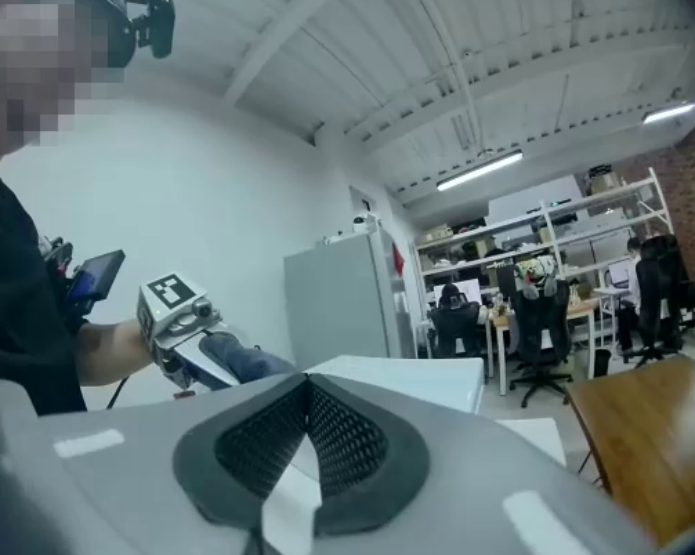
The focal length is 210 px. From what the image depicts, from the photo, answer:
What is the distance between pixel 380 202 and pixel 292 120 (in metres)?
1.17

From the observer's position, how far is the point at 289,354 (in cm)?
114.0

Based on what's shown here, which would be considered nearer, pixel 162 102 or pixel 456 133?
pixel 162 102

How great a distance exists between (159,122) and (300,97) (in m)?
1.13

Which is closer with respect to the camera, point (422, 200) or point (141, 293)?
point (141, 293)

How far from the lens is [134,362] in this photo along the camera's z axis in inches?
7.65

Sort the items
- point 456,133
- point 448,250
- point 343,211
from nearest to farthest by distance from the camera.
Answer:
point 343,211
point 456,133
point 448,250

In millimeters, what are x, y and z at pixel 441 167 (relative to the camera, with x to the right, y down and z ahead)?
(1433, -1604, 2821)

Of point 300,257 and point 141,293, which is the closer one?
point 141,293

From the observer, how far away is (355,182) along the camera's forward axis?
1.75 metres

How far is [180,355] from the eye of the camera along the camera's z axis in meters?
0.18

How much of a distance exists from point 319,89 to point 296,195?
94.1 cm

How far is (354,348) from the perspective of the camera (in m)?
0.91

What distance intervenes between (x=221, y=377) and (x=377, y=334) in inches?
29.21

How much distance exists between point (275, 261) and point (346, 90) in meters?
1.54

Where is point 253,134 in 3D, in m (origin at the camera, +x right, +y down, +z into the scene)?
(-0.647, -1.036, 1.221)

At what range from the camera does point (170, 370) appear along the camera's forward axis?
0.20 m

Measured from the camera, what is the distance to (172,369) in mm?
196

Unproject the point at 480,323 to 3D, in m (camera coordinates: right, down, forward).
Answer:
(1.450, 0.501, 2.117)

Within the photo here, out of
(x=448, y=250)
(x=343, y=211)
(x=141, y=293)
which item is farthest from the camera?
(x=448, y=250)

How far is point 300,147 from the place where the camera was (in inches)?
63.60

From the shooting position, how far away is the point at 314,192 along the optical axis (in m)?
1.63

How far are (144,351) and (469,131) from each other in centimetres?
315.3
